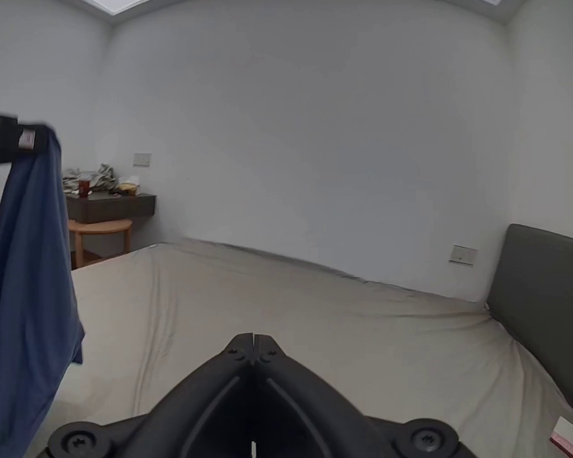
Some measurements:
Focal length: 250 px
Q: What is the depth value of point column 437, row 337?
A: 828 mm.
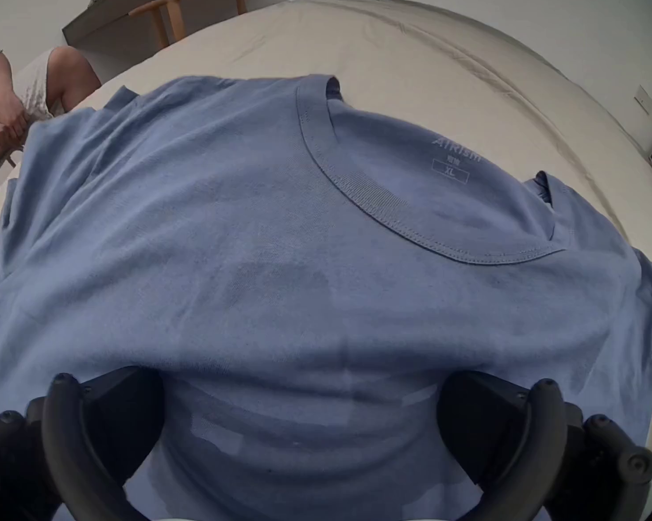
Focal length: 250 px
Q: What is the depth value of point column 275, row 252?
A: 90 mm.
